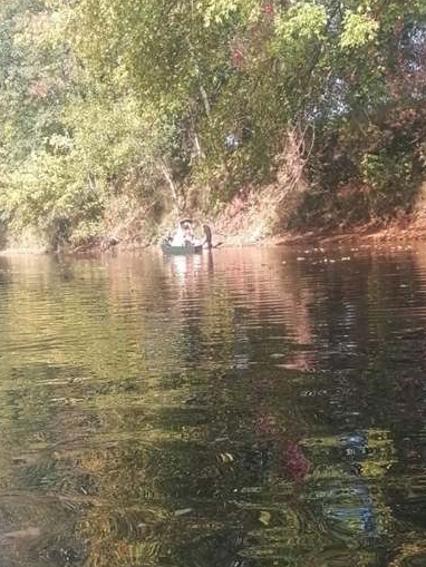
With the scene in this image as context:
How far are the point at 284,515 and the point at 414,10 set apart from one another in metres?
20.6

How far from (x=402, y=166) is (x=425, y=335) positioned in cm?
2136

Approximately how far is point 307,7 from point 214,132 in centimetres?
834

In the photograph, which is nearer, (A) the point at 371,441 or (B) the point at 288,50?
(A) the point at 371,441

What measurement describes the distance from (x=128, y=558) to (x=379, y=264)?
1536cm

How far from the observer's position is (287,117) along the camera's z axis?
90.4 ft

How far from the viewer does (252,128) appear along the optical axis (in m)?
28.5

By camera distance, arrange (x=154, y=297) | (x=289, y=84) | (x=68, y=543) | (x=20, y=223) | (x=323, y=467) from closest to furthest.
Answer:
1. (x=68, y=543)
2. (x=323, y=467)
3. (x=154, y=297)
4. (x=289, y=84)
5. (x=20, y=223)

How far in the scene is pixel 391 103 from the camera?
31140 millimetres

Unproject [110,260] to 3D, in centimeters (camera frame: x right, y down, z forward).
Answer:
(-370, -82, 3280)

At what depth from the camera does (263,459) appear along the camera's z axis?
5.06m

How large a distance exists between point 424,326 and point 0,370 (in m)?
4.36

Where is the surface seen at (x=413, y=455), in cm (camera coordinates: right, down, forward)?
(110, 94, 492)

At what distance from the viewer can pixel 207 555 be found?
3.69 meters

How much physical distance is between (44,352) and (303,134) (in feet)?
73.1

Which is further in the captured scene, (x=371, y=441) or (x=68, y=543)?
(x=371, y=441)

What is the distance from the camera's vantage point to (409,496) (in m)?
4.24

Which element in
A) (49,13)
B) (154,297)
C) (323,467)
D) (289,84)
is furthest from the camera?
(49,13)

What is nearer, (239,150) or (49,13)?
(239,150)

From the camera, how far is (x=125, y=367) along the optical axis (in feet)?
28.2

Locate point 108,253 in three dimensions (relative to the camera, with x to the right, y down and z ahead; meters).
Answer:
(-4.38, -1.23, 38.08)

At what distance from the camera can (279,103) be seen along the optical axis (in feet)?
85.3

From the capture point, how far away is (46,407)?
6.99 meters
